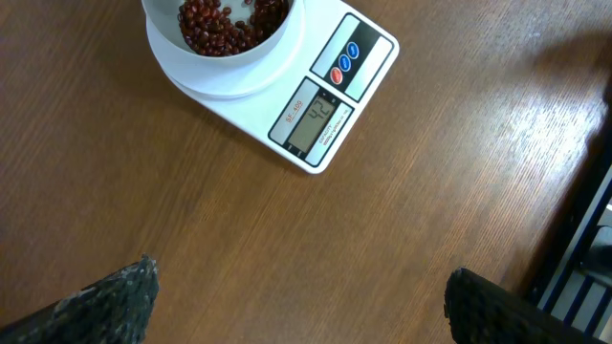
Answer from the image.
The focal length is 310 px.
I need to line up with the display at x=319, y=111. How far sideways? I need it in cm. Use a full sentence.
The left/right displacement of the display at x=319, y=111 relative to the tool tip is 1.3 centimetres to the right.
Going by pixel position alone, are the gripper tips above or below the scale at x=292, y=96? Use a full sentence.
The gripper tips appear below the scale at x=292, y=96 in the image.
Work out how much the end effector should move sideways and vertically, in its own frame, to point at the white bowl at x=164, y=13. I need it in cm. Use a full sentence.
The in-plane displacement from the gripper axis to the white bowl at x=164, y=13 amounts to 11.8 centimetres to the left and 7.8 centimetres up.
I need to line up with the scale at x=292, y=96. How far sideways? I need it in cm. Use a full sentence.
The left/right displacement of the scale at x=292, y=96 relative to the tool tip is 1.3 centimetres to the left.
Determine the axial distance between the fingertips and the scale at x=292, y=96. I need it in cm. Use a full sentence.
The forward offset of the scale at x=292, y=96 from the gripper's fingertips along the gripper's axis is 21.9 centimetres.
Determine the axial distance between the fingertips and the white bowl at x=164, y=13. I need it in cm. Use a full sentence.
The forward distance from the fingertips along the tool axis to the white bowl at x=164, y=13 is 21.9 centimetres.
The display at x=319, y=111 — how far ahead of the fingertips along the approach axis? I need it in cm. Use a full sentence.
In the pointing direction, the distance still to close between the jaws and the display at x=319, y=111 is 21.6 centimetres.
